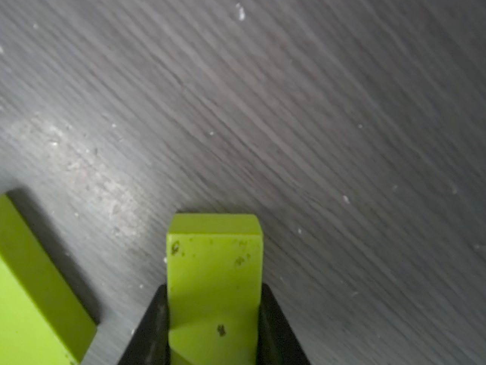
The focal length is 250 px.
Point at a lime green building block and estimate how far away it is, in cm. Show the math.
Position in the image: (215, 257)
Opposite edges: (167, 295), (261, 295)
Size in the image = 261 − 167 = 94 px
True size ≈ 2.9 cm
Depth = focal length × true size ÷ size in the image = 250 × 2.9 ÷ 94 = 7.7 cm
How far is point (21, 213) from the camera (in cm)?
8.7
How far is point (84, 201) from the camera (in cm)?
8.6
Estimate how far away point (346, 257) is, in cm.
8.9
